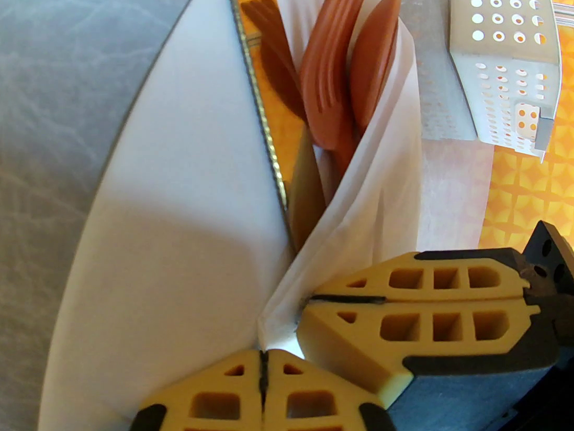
Give me the in-plane correction for aiming the gripper at the napkin seen at x=181, y=260. Don't use digits.
=> one centimetre to the left, four centimetres up
